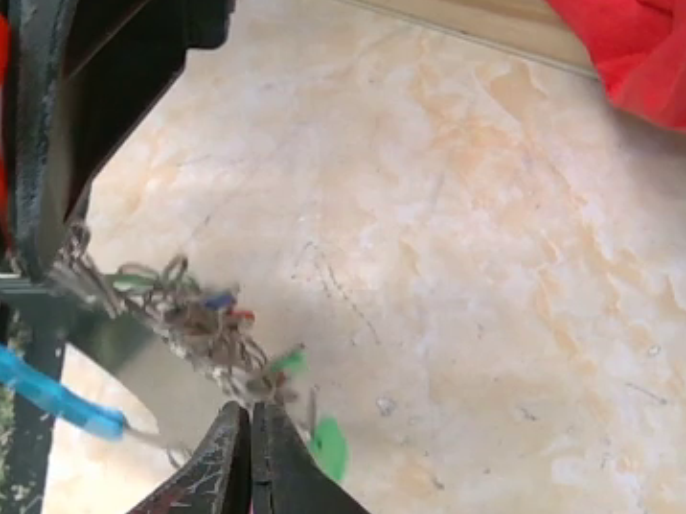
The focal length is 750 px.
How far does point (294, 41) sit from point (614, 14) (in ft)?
0.593

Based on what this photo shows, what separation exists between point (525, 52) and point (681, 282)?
0.524 feet

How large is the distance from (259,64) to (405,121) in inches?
3.86

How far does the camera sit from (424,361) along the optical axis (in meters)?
0.368

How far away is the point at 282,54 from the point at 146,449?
9.87 inches

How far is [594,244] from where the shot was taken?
396 millimetres

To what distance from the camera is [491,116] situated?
43.7 cm

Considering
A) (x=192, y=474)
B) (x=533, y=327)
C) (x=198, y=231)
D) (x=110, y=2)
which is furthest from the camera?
(x=198, y=231)

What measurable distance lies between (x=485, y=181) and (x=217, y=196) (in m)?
0.146

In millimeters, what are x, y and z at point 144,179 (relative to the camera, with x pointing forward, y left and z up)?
(426, 114, 44)

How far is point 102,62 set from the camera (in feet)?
0.533

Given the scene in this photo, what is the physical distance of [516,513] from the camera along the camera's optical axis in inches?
13.11

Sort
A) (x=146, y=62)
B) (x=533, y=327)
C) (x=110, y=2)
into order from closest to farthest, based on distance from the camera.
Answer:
(x=110, y=2)
(x=146, y=62)
(x=533, y=327)

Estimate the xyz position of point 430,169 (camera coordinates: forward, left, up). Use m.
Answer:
(0.422, -0.047, 0.047)

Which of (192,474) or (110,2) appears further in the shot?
(110,2)

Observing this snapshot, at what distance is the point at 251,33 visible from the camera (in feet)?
1.558

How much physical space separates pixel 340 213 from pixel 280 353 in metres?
0.086

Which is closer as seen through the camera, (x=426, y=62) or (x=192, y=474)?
(x=192, y=474)

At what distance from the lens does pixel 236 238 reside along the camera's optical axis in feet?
1.329

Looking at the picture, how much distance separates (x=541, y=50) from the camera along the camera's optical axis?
448 millimetres

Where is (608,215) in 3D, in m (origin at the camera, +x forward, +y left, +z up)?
(0.403, -0.136, 0.021)

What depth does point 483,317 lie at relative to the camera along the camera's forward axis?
1.241 ft

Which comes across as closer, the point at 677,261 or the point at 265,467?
the point at 265,467
